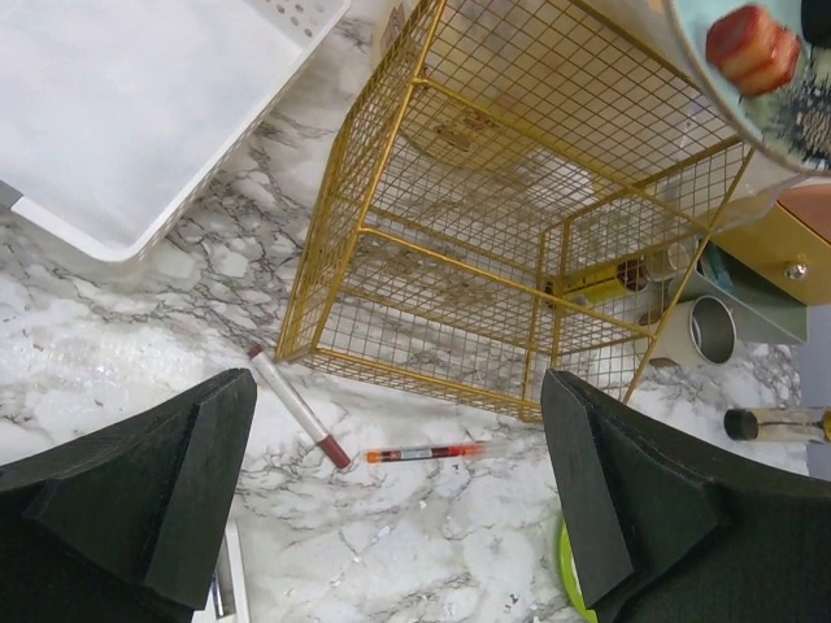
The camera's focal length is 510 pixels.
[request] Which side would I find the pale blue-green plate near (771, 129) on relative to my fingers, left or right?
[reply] right
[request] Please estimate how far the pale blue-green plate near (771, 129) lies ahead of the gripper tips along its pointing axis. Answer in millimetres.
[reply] 119 millimetres
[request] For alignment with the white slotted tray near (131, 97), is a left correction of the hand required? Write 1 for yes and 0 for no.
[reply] 1
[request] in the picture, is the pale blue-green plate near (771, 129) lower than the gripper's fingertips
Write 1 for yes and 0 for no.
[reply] 0
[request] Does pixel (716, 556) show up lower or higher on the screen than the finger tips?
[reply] lower
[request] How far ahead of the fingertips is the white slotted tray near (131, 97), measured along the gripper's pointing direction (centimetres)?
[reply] 30.8 centimetres
